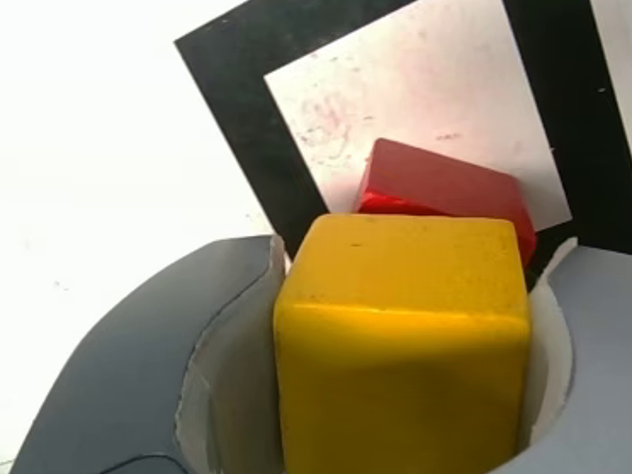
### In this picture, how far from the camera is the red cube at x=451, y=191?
0.165 metres

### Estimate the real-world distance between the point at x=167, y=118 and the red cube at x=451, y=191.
0.082 metres

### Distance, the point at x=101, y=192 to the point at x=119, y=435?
0.140 metres

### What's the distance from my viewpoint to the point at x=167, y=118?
0.190 metres

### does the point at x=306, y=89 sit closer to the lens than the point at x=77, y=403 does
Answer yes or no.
no

